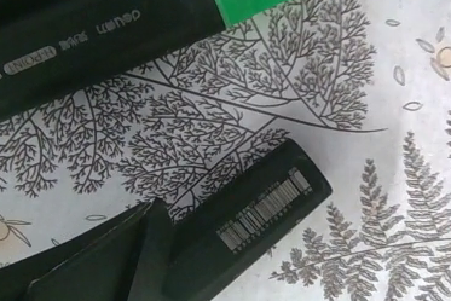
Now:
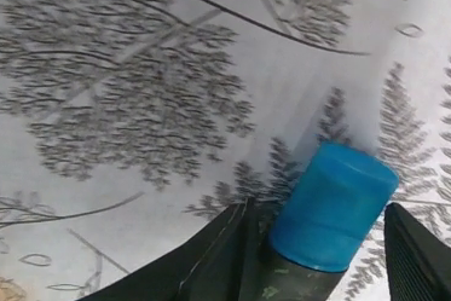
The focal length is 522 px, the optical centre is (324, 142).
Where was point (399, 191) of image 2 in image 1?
[432, 232]
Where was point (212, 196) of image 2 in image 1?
[288, 261]
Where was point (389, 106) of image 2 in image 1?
[410, 165]
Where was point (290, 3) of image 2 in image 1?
[323, 103]
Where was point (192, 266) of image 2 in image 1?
on the gripper
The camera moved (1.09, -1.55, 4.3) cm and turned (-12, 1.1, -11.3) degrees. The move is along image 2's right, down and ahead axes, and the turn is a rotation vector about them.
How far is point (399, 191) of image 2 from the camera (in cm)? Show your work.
Match in image 1: (432, 232)
Lens distortion: small
Corrected for the turn = (432, 232) rotated by (12, -1.1, 11.3) degrees = (411, 140)
Parallax in y = 140 − 191 = -51 px
Pixels from centre = 140 − 142 = -2 px
Depth = (focal length × move down − pixels from centre × move ahead) / parallax = (522 × (-1.55) − (-2) × 4.3) / (-51) = (-809.1 − (-8.6)) / (-51) = -800.5 / (-51) = 15.7 cm
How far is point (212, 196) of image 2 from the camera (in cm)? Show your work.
Match in image 1: (288, 261)
Lens distortion: small
Corrected for the turn = (288, 261) rotated by (12, -1.1, 11.3) degrees = (267, 140)
Parallax in y = 140 − 196 = -56 px
Pixels from centre = 140 − 142 = -2 px
Depth = (focal length × move down − pixels from centre × move ahead) / parallax = (522 × (-1.55) − (-2) × 4.3) / (-56) = (-809.1 − (-8.6)) / (-56) = -800.5 / (-56) = 14.3 cm
